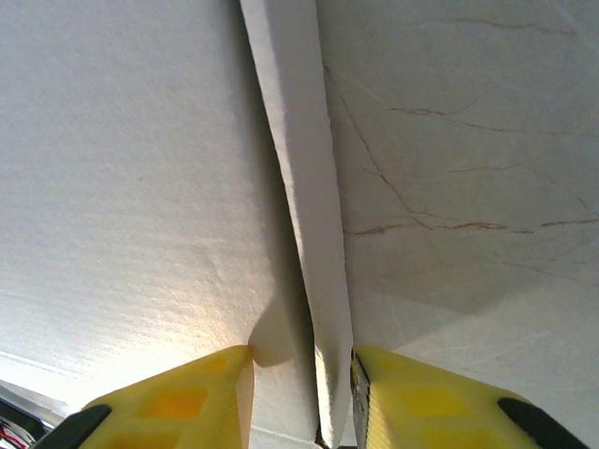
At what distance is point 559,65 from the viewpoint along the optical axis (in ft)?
0.208

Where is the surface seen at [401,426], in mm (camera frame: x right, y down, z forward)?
(17, 31, 57)

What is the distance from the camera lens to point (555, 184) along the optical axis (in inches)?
2.87

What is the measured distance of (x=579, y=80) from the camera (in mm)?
63

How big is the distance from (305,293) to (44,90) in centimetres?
10.7

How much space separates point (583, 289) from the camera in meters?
0.081

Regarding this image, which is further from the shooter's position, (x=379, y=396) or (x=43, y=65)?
(x=43, y=65)

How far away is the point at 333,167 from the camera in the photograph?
9.2 centimetres

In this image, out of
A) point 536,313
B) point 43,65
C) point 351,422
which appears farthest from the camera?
point 351,422

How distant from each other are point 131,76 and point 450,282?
103 millimetres

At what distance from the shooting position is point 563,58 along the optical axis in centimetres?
6.3

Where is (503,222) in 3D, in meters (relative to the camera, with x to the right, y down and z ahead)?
(0.046, -0.001, 0.081)

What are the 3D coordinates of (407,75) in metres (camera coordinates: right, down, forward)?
(0.023, -0.030, 0.074)

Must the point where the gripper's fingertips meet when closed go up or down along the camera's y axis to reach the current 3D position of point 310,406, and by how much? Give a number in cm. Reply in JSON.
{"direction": "down", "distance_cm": 3.8}

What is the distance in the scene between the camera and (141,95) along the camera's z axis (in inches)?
4.09

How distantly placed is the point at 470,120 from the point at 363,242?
1.56 inches

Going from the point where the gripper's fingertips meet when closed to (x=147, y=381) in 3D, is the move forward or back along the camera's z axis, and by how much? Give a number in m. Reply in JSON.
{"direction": "back", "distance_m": 0.021}

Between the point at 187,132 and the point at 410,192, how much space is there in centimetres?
6.3

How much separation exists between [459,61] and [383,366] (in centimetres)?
6.3

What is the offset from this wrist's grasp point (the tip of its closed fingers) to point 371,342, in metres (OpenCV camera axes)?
(0.023, 0.002, 0.024)

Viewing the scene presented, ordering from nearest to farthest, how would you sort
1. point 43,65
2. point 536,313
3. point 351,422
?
point 536,313, point 43,65, point 351,422

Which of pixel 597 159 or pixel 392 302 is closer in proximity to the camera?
pixel 597 159

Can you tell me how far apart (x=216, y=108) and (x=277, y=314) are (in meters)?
0.069

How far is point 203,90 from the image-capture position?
0.312 ft

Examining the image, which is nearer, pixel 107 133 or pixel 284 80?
pixel 284 80

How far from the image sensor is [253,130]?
0.315ft

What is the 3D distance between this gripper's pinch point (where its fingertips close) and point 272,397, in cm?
7.3
